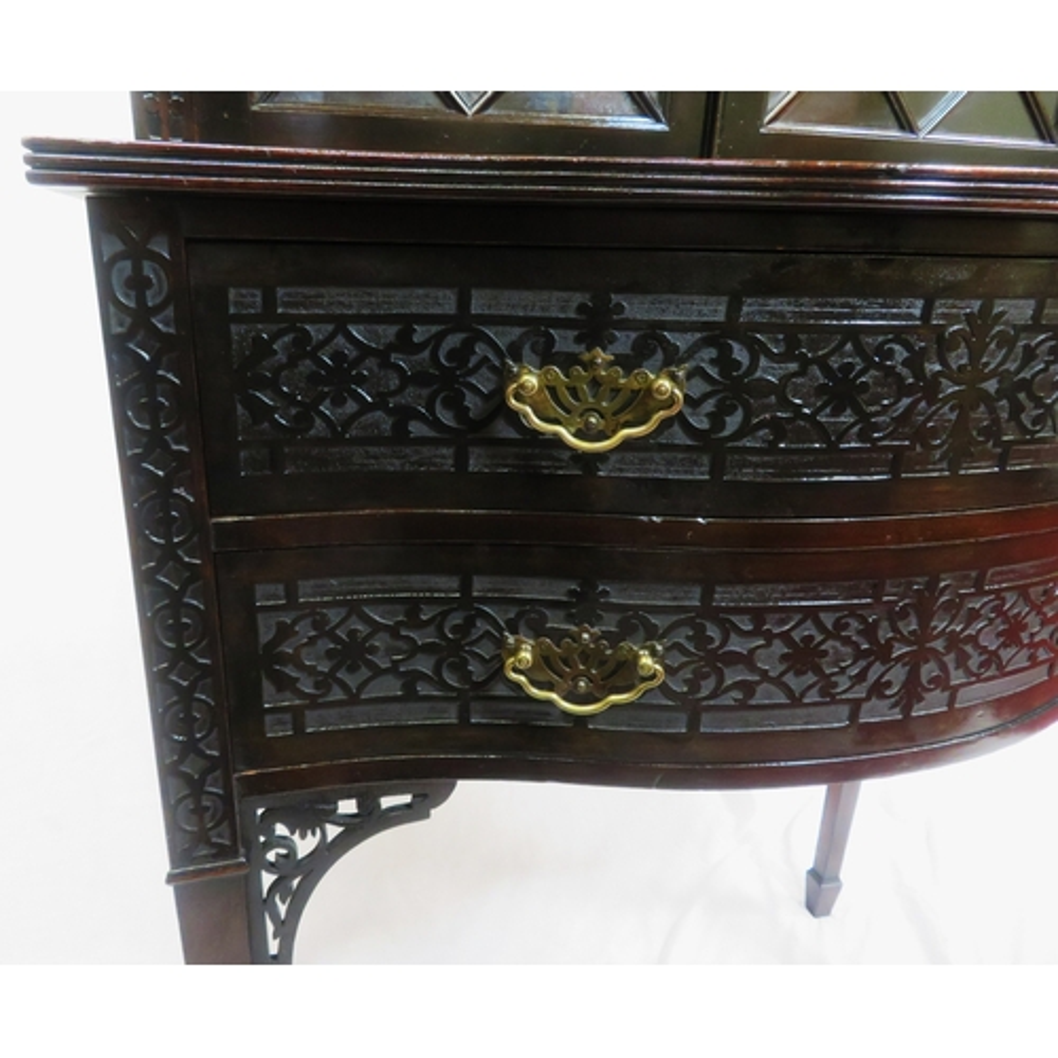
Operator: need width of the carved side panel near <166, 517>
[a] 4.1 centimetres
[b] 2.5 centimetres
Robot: [a] 4.1 centimetres
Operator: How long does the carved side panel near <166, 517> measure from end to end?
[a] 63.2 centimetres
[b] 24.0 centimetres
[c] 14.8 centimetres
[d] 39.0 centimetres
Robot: [d] 39.0 centimetres
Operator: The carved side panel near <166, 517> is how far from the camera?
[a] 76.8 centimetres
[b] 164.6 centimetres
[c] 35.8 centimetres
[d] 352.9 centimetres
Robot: [a] 76.8 centimetres
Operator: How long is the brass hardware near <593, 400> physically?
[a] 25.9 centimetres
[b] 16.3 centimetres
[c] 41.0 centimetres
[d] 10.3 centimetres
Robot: [d] 10.3 centimetres
